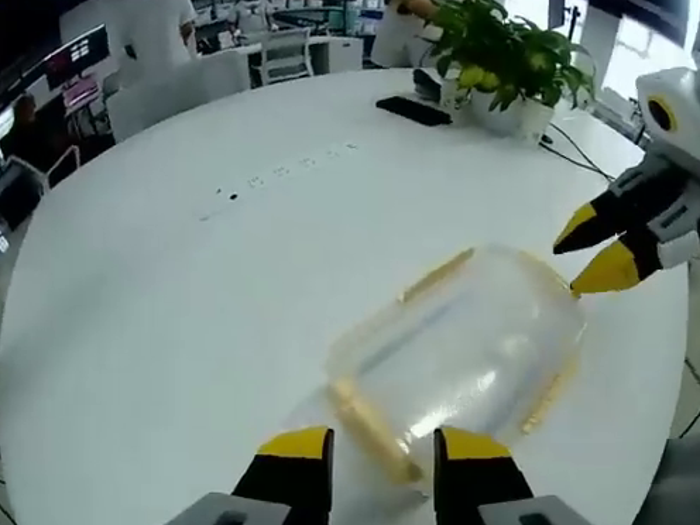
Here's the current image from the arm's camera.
The scene depth at the round white counter at pixel x=150, y=308 is 25.3 cm.
The scene depth at pixel x=500, y=150 is 50.3 cm.
The scene depth at the potted plant at pixel x=507, y=59 is 42.5 cm.
The scene depth at pixel x=227, y=234 is 32.1 cm.
